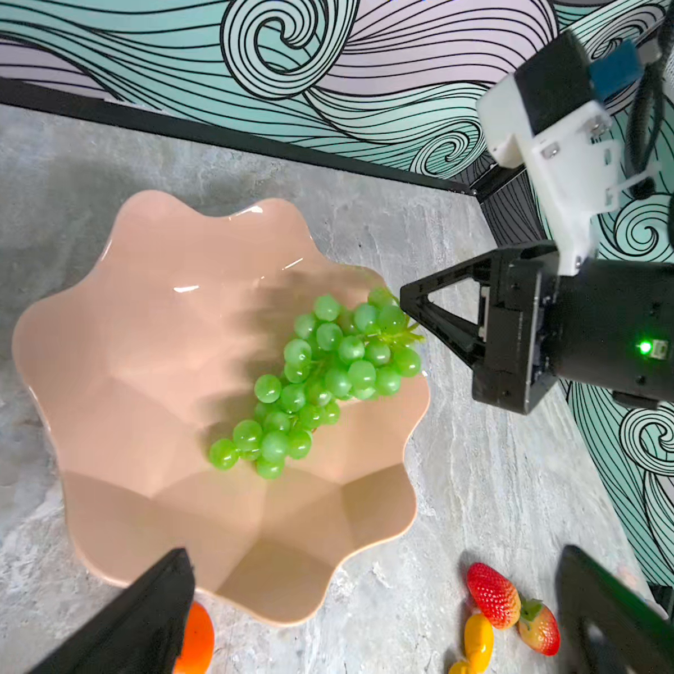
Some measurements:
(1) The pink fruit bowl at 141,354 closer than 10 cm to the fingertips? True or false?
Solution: false
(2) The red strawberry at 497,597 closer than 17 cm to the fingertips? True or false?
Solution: false
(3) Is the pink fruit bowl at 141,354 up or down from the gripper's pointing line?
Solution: down
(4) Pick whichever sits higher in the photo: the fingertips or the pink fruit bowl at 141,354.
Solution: the pink fruit bowl at 141,354
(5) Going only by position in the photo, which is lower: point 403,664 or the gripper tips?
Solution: point 403,664
